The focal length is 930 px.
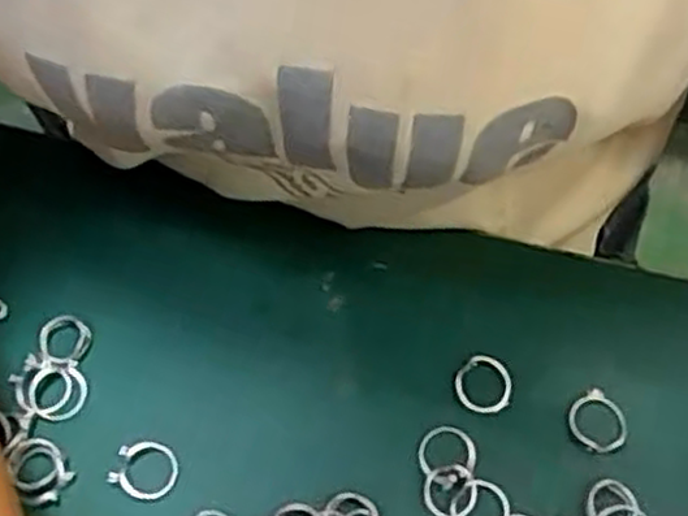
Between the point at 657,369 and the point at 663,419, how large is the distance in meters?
0.020

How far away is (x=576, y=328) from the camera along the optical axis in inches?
14.44

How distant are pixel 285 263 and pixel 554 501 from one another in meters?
0.145

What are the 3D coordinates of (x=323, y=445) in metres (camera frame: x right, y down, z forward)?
(-0.008, 0.072, 0.357)

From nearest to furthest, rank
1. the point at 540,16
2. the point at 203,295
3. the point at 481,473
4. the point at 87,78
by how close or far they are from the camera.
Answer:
the point at 540,16, the point at 87,78, the point at 481,473, the point at 203,295

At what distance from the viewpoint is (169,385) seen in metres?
0.373

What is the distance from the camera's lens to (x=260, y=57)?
0.250 m

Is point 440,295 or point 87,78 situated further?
point 440,295

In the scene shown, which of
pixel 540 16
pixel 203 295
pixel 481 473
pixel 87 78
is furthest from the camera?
pixel 203 295

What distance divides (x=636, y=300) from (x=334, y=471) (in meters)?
0.138

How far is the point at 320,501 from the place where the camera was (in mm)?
345

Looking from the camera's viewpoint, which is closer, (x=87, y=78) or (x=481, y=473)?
(x=87, y=78)

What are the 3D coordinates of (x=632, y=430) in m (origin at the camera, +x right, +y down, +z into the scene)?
(0.109, 0.065, 0.346)

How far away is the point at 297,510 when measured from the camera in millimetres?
340

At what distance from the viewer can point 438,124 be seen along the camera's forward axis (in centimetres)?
25.7

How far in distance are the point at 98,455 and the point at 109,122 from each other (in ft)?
0.476

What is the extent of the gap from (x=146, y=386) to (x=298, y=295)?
0.071m

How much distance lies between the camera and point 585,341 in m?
0.364

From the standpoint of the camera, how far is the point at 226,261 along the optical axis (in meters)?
0.397

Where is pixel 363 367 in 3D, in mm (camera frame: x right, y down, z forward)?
(8, 44, 370)

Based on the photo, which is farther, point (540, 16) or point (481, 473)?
point (481, 473)

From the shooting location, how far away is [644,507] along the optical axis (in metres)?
0.332

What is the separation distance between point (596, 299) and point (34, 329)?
230 millimetres
